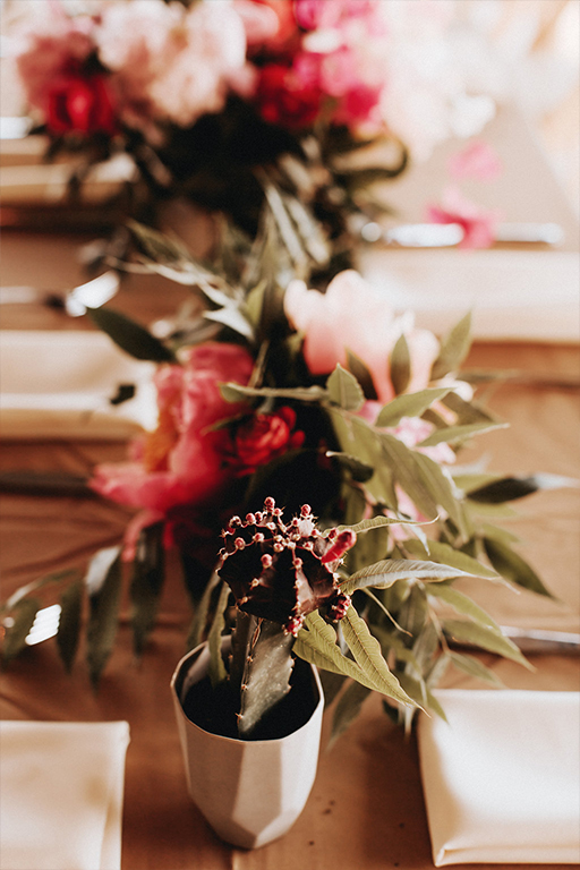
[request] What's the z-distance of the small planter near (x=248, y=767) from the camera?
[reply] Approximately 14 inches.
[request] Guess how far the long narrow leaf near (x=103, y=616) is from the lens.
[reply] Approximately 18 inches.
[request] Give me the depth of the pink peony near (x=182, y=435).
[reply] Approximately 18 inches.
[request] I'm checking: the silverware near (x=457, y=235) further than 49 inches from the camera?
[reply] No.
[request] which one closer to camera, the point at (x=186, y=82) or the point at (x=70, y=744)?
[reply] The point at (x=70, y=744).
[request] Camera-to-point at (x=399, y=249) range?
[reply] Approximately 33 inches.
[request] How far away does the point at (x=47, y=373) sit from the point where this was shot?
[reply] Approximately 26 inches.
